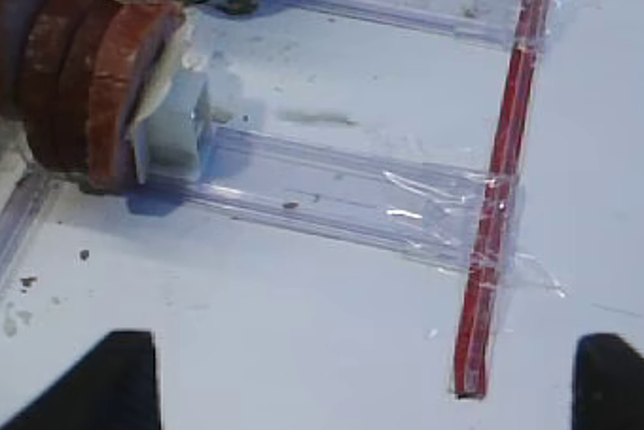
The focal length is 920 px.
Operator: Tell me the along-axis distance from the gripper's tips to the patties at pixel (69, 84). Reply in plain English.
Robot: Along the tool axis, the patties at pixel (69, 84) sits beyond the tool tip by 18.7 centimetres.
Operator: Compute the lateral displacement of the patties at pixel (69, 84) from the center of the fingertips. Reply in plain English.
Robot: For the fingers to line up with the patties at pixel (69, 84), the hand should shift 9.5 centimetres left.
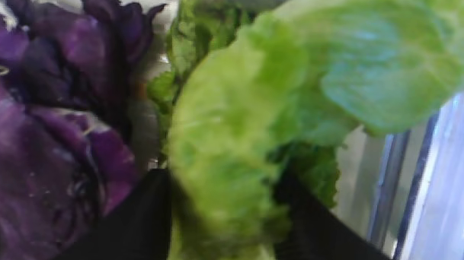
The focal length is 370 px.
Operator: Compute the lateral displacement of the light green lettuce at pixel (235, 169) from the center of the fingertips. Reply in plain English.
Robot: For the fingers to line up with the light green lettuce at pixel (235, 169), the hand should shift 0.3 centimetres right.
